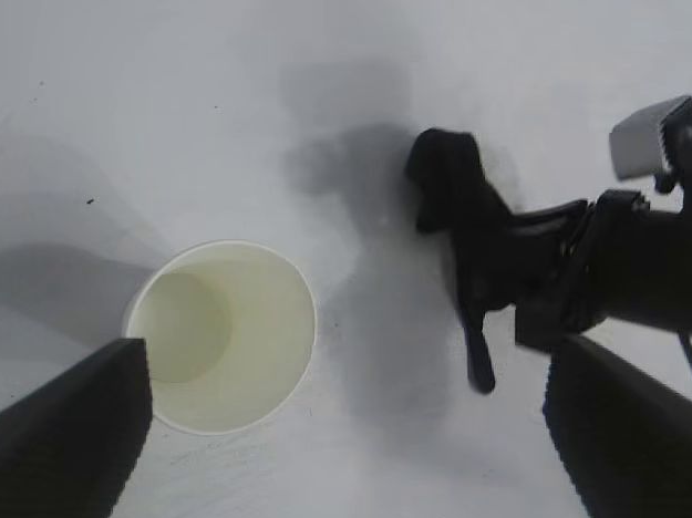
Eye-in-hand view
From the viewpoint of this photo, the spot at pixel column 240, row 140 is 28.8 centimetres away.
Of the spot at pixel column 448, row 165 and the spot at pixel column 79, row 289, the more distant from the viewpoint is the spot at pixel column 448, row 165.
Along the camera's viewing axis, the spot at pixel column 482, row 307 is 34.2 centimetres out.
The camera is separated from the spot at pixel column 385, row 211 by 32.9 centimetres.
The distance from the camera to the spot at pixel column 381, row 371 is 31.9 centimetres.
